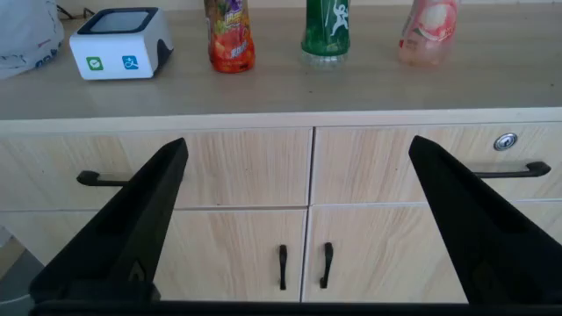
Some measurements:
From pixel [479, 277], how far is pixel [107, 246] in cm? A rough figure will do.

10

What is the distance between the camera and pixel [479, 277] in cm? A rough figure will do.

8

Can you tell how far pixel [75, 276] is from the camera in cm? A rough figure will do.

6

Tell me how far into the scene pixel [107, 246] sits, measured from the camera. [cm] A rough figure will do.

7

